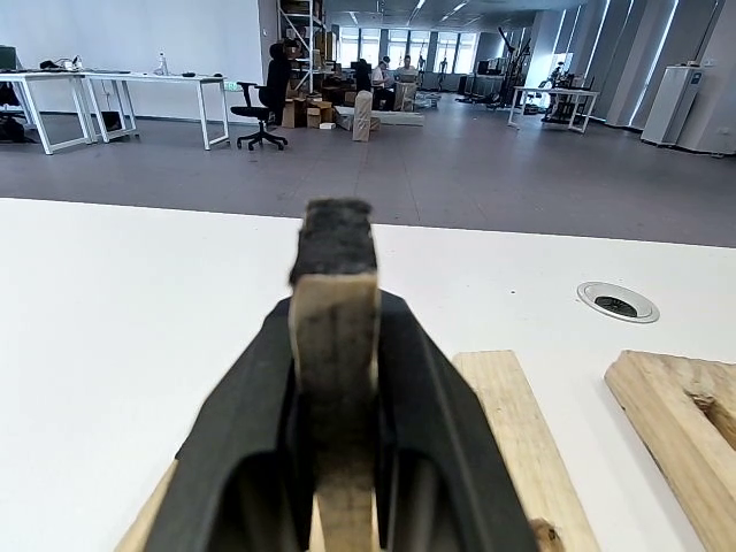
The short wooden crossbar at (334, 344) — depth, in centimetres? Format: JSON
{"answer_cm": 5.7}

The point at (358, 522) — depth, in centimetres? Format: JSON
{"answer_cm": 7.6}

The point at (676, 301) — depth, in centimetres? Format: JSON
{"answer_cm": 28.9}

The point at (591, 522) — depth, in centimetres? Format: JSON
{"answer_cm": 13.8}

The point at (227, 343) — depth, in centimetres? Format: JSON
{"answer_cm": 21.9}

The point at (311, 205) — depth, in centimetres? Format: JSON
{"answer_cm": 7.0}

